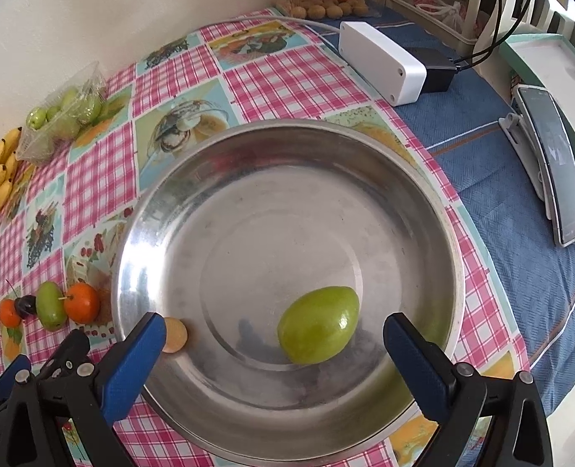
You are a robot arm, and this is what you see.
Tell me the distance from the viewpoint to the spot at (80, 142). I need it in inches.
Its depth is about 10.3 in.
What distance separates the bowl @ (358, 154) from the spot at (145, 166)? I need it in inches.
About 7.9 in apart.
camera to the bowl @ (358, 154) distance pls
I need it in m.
Roughly 0.171 m.
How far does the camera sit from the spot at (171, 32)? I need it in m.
About 0.309 m.
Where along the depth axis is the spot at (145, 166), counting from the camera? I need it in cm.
It's about 22.6 cm away.
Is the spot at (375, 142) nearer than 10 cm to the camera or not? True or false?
false
